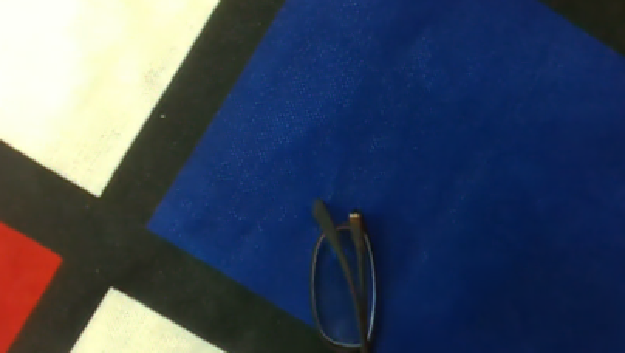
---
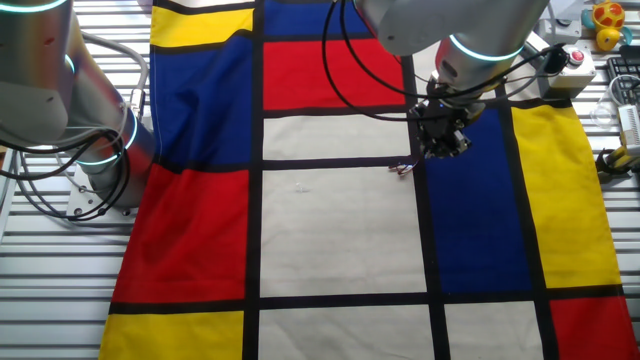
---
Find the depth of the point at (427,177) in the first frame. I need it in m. 0.274 m.
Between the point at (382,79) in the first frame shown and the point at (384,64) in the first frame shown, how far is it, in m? 0.006 m.
